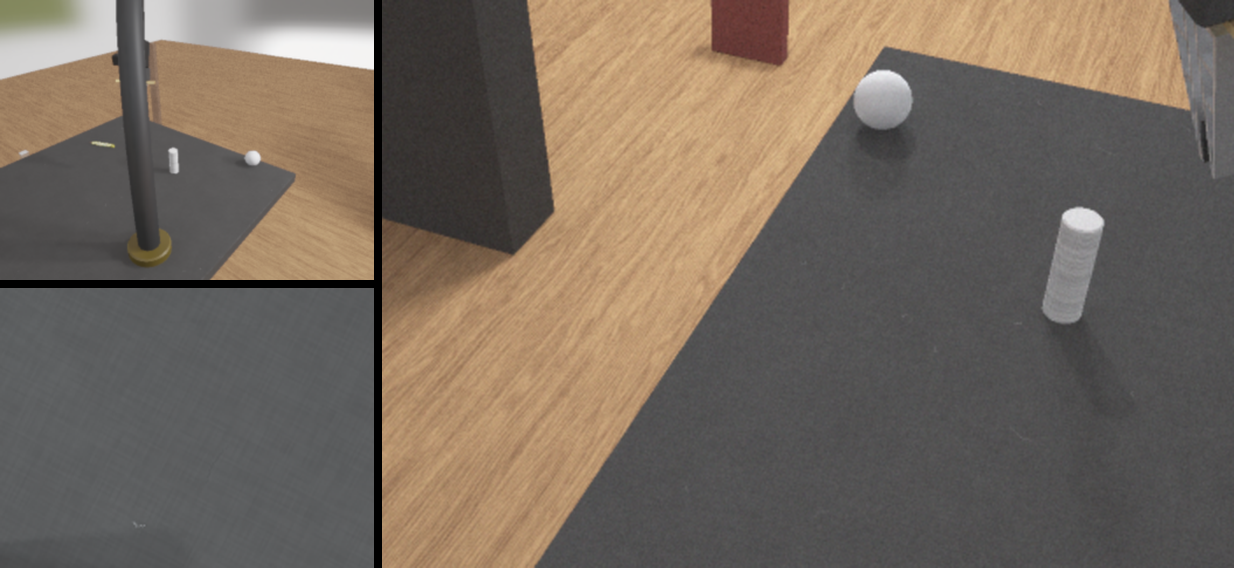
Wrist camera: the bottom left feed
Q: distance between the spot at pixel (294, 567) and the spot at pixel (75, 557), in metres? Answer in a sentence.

The Euclidean distance from the spot at pixel (294, 567) to the spot at pixel (75, 557) measures 0.083 m.

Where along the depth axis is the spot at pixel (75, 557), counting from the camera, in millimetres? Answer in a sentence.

Looking through the camera, the spot at pixel (75, 557) is about 316 mm away.

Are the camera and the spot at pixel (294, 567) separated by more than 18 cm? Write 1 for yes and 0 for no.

1

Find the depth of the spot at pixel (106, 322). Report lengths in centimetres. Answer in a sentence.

The spot at pixel (106, 322) lies at roughly 31.9 cm from the camera.

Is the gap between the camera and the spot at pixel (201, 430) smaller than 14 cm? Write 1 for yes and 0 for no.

0

